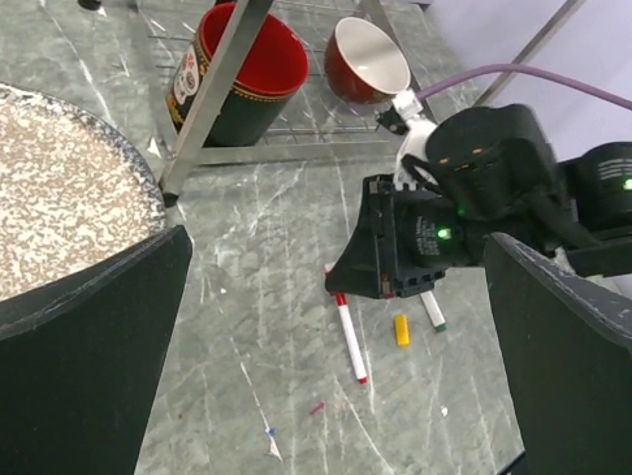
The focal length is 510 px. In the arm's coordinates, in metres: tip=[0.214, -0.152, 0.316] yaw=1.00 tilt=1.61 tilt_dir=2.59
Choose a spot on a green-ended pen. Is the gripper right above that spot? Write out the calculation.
Green-ended pen: pixel (433, 312)
Going straight down, the gripper lands at: (132, 463)
Error right in the picture ≈ 0.262 m
Error up in the picture ≈ 0.179 m
Picture right, in the arm's axes = (cos(yaw), sin(yaw)) = (cos(1.00), sin(1.00)) = (0.540, 0.841)
Picture up, in the arm's axes = (-sin(yaw), cos(yaw)) = (-0.841, 0.540)
Move = error right * picture right + error up * picture up = 0.262 * (0.540, 0.841) + 0.179 * (-0.841, 0.540) = (-0.009, 0.317) m
New position = tip + move = (0.214, -0.152) + (-0.009, 0.317) = (0.205, 0.165) m
Distance to move = sqrt((-0.009)^2 + 0.317^2) = 0.317 m
Lined up (within 0.02 m)? 0.317 >= 0.02, so no
